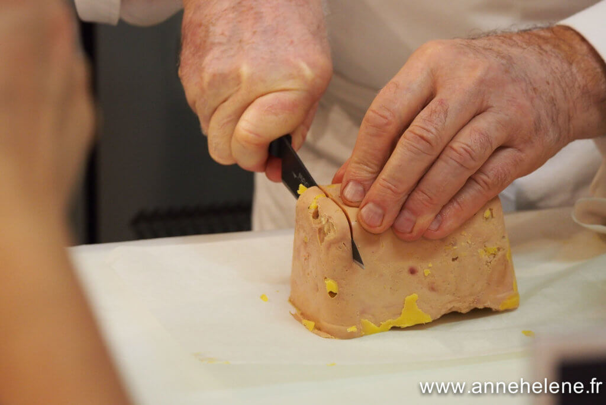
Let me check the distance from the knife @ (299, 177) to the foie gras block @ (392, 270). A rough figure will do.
approximately 9 cm

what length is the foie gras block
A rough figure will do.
approximately 13 cm

